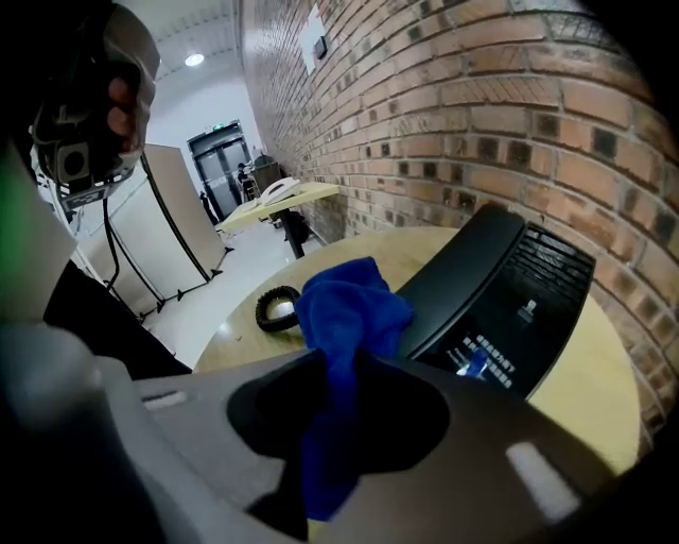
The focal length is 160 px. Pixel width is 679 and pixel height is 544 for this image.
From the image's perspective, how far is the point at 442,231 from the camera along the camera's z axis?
0.30 metres

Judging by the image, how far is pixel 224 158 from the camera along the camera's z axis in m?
3.54

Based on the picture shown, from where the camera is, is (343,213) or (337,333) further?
(343,213)

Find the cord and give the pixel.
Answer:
(277,308)

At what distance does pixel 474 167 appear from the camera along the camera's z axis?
24.7 centimetres

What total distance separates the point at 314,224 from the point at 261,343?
1.79 meters

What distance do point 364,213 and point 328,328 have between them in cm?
74.5

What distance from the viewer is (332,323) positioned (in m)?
0.10

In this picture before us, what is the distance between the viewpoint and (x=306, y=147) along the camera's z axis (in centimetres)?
105.0

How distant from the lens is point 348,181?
75.6 centimetres

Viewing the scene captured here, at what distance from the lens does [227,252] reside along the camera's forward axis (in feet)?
8.01

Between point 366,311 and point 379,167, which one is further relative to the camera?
point 379,167

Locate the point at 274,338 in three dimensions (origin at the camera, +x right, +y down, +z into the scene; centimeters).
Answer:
(-7.9, 7.9, 17.5)

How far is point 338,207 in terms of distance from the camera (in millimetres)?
1007

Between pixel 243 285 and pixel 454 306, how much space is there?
6.078ft

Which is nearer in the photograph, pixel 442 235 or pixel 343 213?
pixel 442 235

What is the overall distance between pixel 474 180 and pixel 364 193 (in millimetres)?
487

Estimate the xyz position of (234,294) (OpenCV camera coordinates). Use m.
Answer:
(-1.080, 0.233, 1.461)

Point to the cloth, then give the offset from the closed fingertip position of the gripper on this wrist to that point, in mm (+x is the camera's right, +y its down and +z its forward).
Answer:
[351, 308], offset (15, -28, 2)
